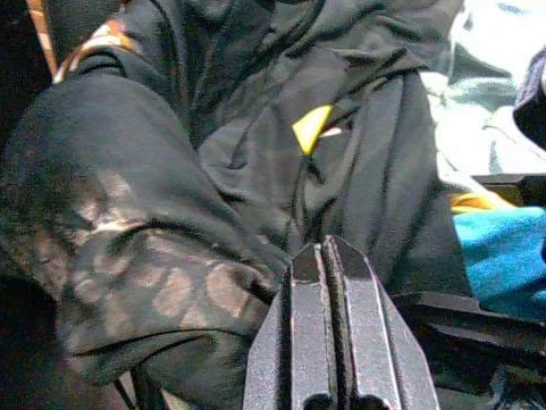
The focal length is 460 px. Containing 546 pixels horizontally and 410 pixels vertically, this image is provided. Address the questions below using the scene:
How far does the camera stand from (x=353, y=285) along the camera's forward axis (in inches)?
3.33

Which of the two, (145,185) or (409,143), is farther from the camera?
(409,143)

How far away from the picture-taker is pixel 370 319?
78 mm

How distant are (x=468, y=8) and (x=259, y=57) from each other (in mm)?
125

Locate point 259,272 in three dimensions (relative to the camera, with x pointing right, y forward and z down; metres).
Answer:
(-0.004, 0.139, 0.020)

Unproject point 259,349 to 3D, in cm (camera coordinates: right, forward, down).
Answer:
(-0.2, 7.8, 2.5)

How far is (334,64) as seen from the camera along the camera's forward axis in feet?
0.85

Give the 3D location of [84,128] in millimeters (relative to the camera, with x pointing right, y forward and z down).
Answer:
(-61, 146, -25)

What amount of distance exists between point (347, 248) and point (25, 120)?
0.13 meters

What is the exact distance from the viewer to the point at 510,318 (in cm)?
15.8

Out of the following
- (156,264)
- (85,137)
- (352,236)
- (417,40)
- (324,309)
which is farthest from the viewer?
(417,40)

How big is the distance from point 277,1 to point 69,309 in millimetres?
192

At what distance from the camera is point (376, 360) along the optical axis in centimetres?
7.2

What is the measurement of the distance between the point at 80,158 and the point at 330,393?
0.10m

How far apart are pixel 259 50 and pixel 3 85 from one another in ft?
0.46

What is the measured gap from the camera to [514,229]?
0.20m

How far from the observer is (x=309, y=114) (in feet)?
0.79

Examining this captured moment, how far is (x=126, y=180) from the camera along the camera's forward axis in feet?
0.44

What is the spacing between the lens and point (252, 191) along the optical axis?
21.3cm

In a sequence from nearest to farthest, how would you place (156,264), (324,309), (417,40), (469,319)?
(324,309), (156,264), (469,319), (417,40)

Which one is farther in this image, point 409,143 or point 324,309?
point 409,143

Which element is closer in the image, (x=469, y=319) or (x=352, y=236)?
(x=469, y=319)

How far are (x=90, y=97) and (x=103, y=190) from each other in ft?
0.15
